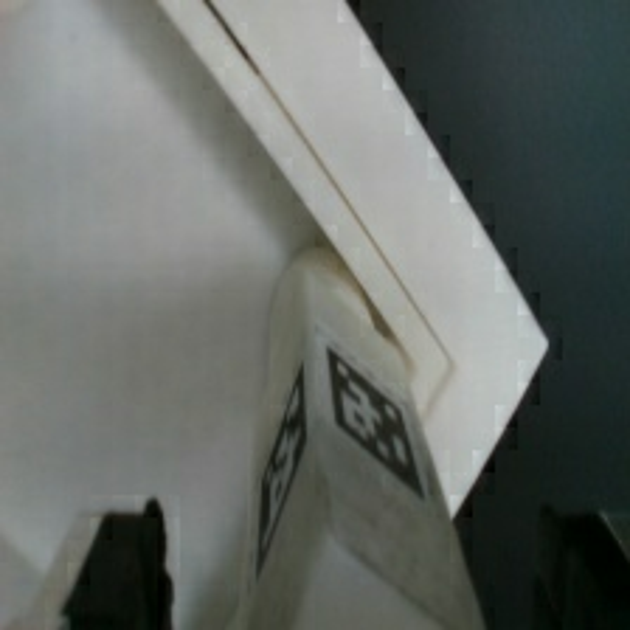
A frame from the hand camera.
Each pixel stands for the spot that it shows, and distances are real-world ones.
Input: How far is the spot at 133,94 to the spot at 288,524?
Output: 94 mm
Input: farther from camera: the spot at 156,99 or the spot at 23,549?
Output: the spot at 23,549
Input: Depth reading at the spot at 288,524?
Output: 77 mm
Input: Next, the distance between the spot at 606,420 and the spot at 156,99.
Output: 174 mm
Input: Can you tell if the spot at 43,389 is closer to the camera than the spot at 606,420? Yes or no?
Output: yes
